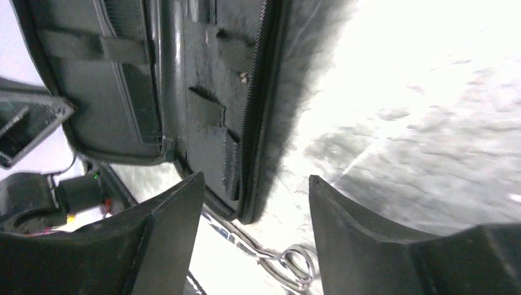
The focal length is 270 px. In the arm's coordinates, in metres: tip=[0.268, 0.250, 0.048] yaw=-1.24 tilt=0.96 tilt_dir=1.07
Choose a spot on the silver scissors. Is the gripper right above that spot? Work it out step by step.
Silver scissors: pixel (254, 251)
Spot straight below the gripper: (294, 166)
Error right in the image ≈ -0.040 m
Error up in the image ≈ -0.082 m
Image right, in the arm's axes = (cos(yaw), sin(yaw)) = (cos(-1.24), sin(-1.24)) = (0.325, -0.946)
Image up, in the arm's axes = (-sin(yaw), cos(yaw)) = (0.946, 0.325)
Move = error right · image right + error up · image up = -0.040 · (0.325, -0.946) + (-0.082) · (0.946, 0.325) = (-0.091, 0.011) m
New position = tip + move = (0.268, 0.250) + (-0.091, 0.011) = (0.177, 0.261) m
Length of the move = √((-0.091)² + 0.011²) = 0.092 m
Lined up (within 0.02 m)? 0.092 ≥ 0.02, so no
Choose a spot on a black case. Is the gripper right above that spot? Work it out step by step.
Black case: pixel (161, 66)
Spot straight below the gripper: (294, 166)
Error right in the image ≈ -0.111 m
Error up in the image ≈ 0.067 m
Image right, in the arm's axes = (cos(yaw), sin(yaw)) = (cos(-1.24), sin(-1.24)) = (0.325, -0.946)
Image up, in the arm's axes = (-sin(yaw), cos(yaw)) = (0.946, 0.325)
Move = error right · image right + error up · image up = -0.111 · (0.325, -0.946) + 0.067 · (0.946, 0.325) = (0.027, 0.127) m
New position = tip + move = (0.268, 0.250) + (0.027, 0.127) = (0.295, 0.377) m
Length of the move = √(0.027² + 0.127²) = 0.130 m
Lined up (within 0.02 m)? 0.130 ≥ 0.02, so no
